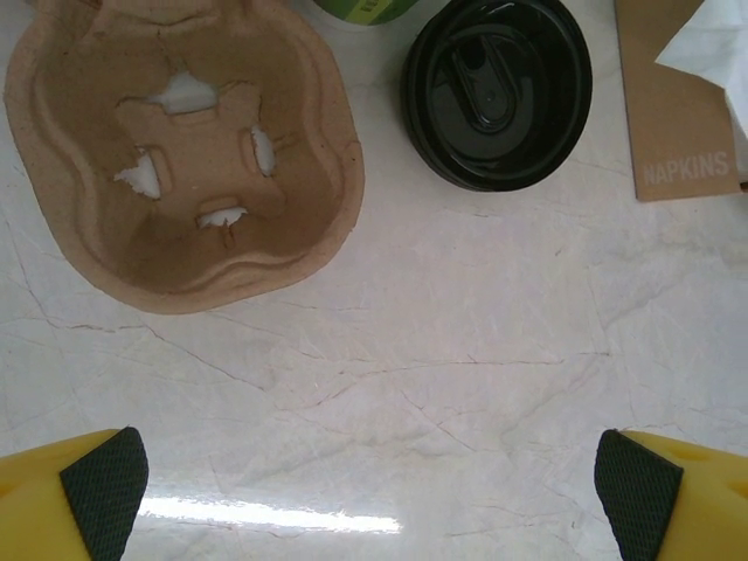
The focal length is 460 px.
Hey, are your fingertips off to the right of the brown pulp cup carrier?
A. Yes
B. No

A

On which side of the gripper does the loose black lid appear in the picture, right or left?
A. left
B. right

B

